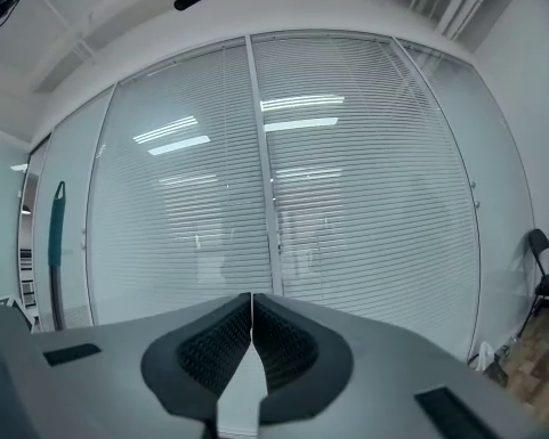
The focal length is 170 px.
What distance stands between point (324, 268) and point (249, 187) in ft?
1.353

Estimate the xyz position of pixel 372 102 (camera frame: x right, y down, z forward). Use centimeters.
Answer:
(49.1, -55.5, 68.4)

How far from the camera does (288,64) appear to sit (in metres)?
0.720

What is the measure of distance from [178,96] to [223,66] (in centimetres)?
30.7

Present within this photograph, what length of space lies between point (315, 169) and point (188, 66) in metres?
1.004

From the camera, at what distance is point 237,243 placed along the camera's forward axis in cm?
63.1

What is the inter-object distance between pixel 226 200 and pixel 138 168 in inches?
20.31

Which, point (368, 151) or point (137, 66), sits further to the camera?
point (137, 66)

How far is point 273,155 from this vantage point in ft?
2.175

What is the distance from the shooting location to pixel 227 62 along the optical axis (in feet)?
2.420

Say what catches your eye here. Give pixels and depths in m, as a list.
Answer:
- blinds (362, 178): 0.645 m

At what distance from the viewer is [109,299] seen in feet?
1.993

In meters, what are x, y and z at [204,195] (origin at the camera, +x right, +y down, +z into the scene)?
(-0.280, -0.096, 0.653)

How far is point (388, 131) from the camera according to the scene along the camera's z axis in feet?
2.181

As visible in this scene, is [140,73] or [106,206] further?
[140,73]

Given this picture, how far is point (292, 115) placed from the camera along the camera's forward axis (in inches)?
26.85

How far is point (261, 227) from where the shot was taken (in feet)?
2.083
